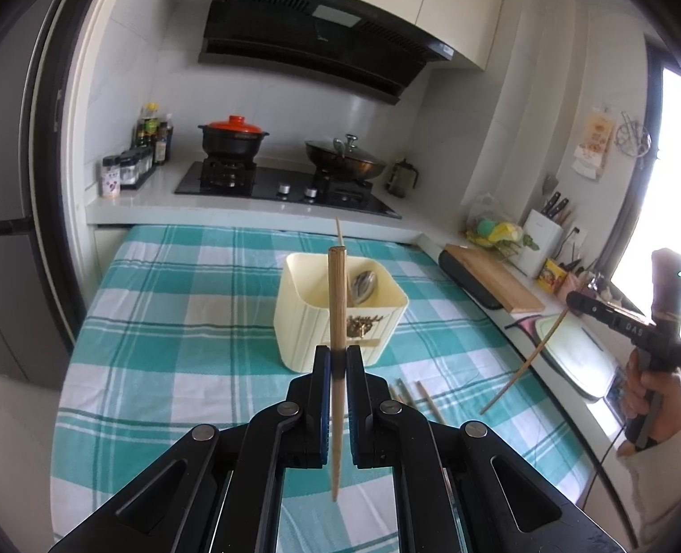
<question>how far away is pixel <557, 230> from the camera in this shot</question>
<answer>~802 mm</answer>
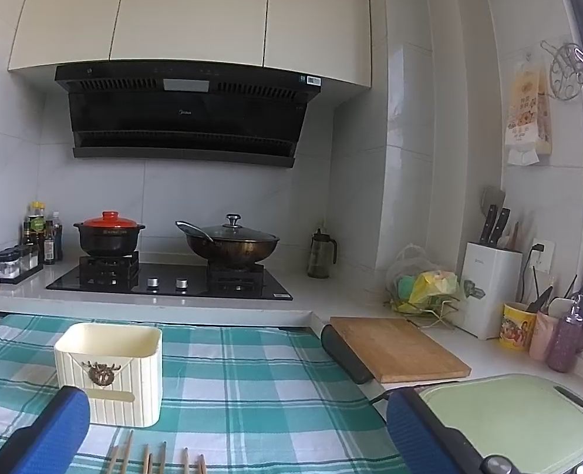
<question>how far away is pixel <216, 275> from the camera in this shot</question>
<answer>~1149 mm</answer>
